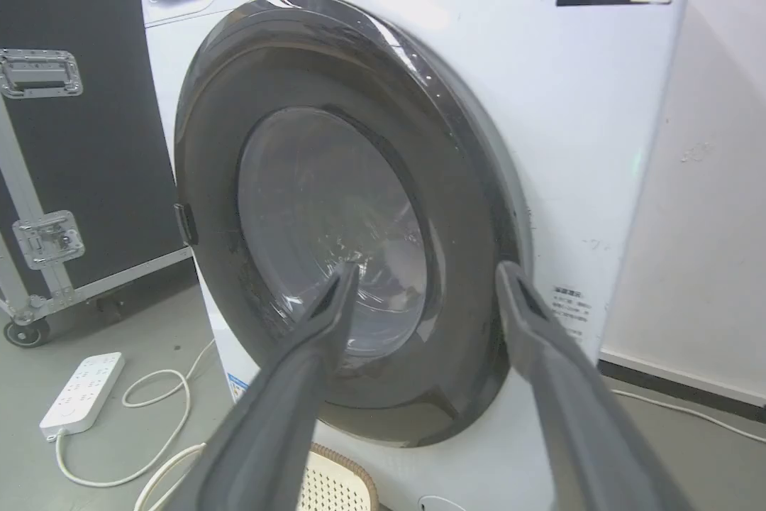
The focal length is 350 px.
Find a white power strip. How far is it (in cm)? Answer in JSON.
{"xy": [69, 417], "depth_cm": 69.6}
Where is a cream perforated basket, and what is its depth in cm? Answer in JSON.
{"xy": [337, 483], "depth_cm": 51.5}
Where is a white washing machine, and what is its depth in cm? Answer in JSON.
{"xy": [410, 137], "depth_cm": 26.6}
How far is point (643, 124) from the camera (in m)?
0.218
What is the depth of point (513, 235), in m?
0.242
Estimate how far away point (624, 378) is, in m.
0.829
